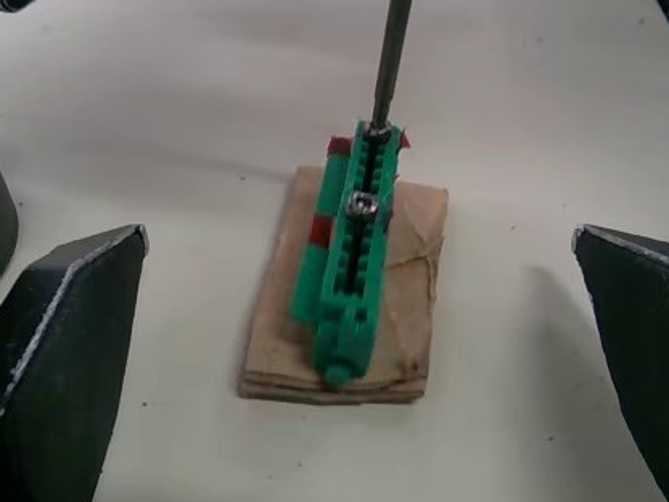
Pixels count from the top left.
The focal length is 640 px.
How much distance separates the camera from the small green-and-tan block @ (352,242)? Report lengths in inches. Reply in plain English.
About 3.9 inches from the camera.
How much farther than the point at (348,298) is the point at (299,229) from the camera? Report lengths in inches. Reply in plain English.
Depth difference is 0.9 inches.
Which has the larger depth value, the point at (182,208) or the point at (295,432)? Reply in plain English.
I think the point at (182,208).
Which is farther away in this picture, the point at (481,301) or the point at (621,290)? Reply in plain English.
My answer is the point at (481,301).
